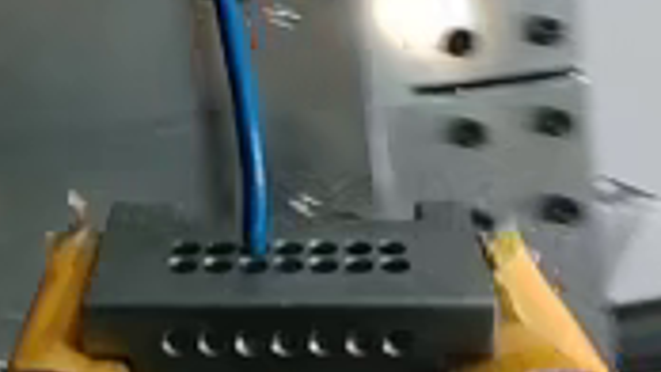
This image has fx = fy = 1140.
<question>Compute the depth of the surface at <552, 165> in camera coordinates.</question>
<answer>About 38.4 cm.</answer>
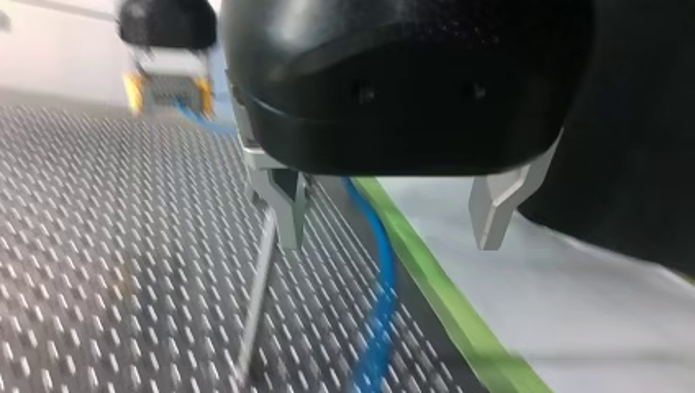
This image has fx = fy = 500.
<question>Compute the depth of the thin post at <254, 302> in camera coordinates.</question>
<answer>About 26.4 cm.</answer>
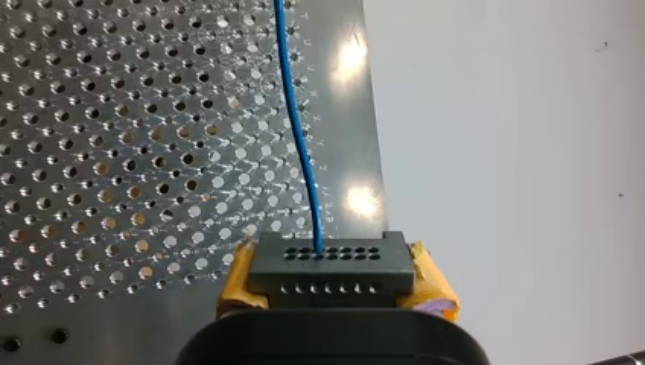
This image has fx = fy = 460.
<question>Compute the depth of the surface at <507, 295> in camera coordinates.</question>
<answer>About 44.6 cm.</answer>
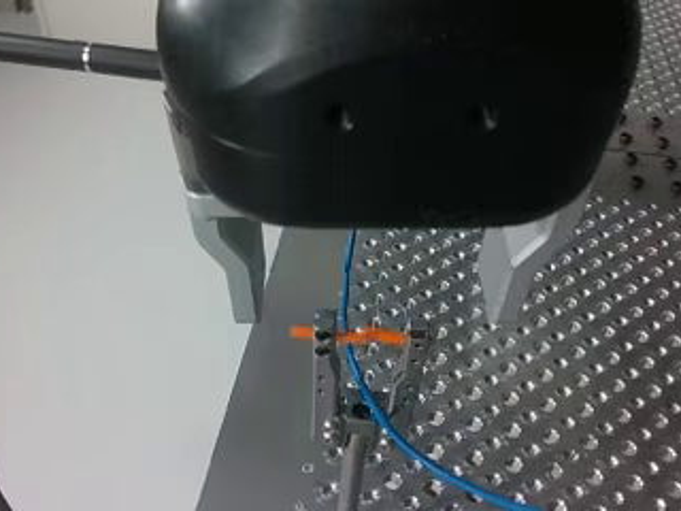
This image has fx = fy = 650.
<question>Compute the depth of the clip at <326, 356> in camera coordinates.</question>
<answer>About 18.3 cm.</answer>
